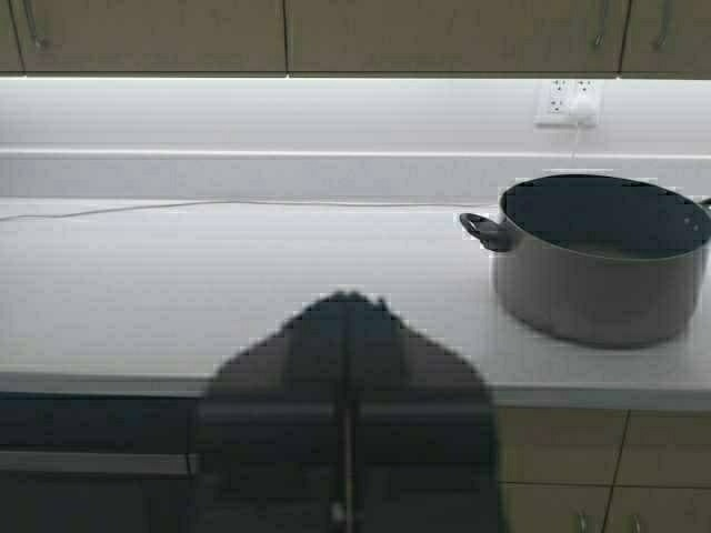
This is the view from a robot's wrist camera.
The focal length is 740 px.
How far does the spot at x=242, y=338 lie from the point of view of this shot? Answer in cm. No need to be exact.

91

